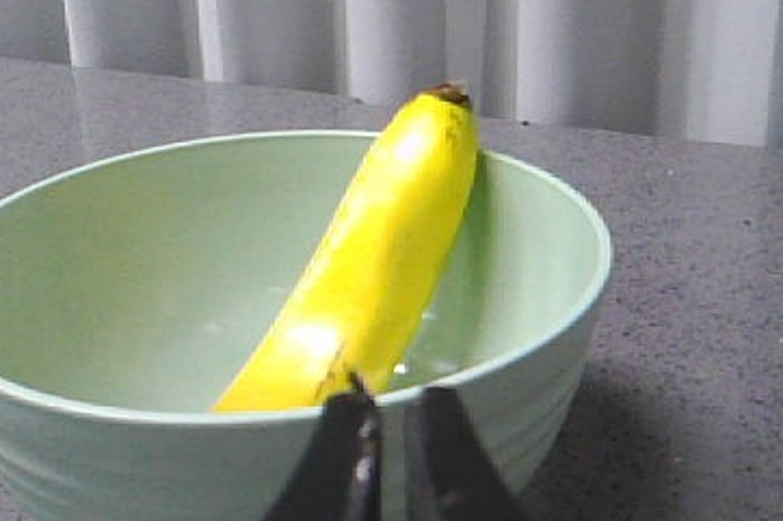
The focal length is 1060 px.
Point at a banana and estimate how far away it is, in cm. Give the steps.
Pixel: (349, 318)
Opposite edges: (323, 240), (427, 303)
Size in pixels = sqrt((427 - 323)^2 + (303 - 240)^2) = 122 px
Actual size: about 4.0 cm
Distance = focal length * actual size / size in pixels = 1060 * 4.0 / 122 = 34.8 cm
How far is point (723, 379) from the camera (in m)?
0.411
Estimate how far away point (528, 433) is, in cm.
26.3
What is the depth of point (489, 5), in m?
0.745
